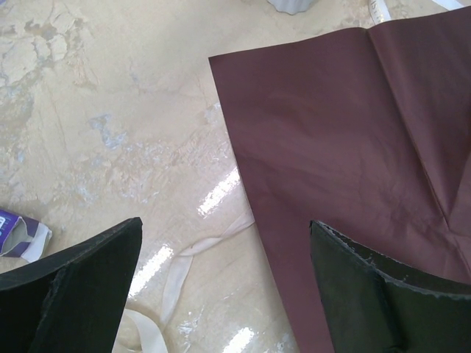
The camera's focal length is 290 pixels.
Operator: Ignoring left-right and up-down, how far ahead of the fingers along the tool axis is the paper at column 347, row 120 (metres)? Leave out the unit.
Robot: 0.274
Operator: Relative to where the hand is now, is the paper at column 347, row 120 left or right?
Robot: right
